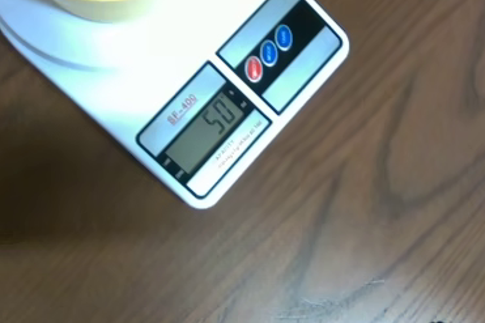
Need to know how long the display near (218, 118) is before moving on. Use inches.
2.0 inches.
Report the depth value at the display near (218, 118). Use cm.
26.2 centimetres.
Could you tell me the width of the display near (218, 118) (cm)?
2.1 centimetres.
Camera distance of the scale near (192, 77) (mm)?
260 millimetres.
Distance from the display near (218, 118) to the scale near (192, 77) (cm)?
2.9 centimetres.
